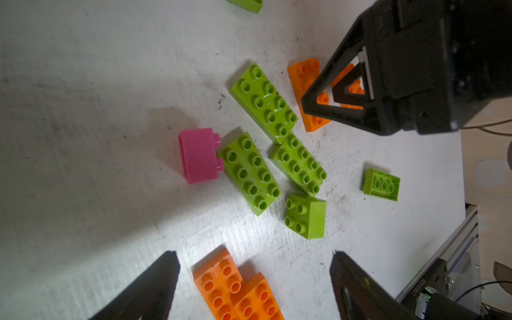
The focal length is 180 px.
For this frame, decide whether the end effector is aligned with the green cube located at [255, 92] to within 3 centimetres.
Nope
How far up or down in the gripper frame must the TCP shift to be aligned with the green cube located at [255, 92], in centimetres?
In the tool frame, the vertical correction needed to align with the green cube located at [255, 92] is 6.7 centimetres up.
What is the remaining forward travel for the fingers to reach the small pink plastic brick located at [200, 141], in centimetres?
Still 4.1 centimetres.
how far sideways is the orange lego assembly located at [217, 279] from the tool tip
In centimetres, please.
For the orange lego assembly located at [217, 279]: 2.9 centimetres to the left.
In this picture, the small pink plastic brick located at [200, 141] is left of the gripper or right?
The answer is left.
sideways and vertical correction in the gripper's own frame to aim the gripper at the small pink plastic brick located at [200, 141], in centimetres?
The sideways and vertical offset from the gripper's axis to the small pink plastic brick located at [200, 141] is 3.4 centimetres to the left and 4.7 centimetres up.
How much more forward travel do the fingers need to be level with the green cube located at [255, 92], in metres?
Approximately 0.095 metres.
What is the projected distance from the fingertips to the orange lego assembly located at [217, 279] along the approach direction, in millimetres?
24 millimetres along the approach axis.
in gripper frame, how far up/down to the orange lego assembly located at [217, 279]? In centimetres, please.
The up/down offset of the orange lego assembly located at [217, 279] from the tool axis, in gripper coordinates, is 5.4 centimetres down.
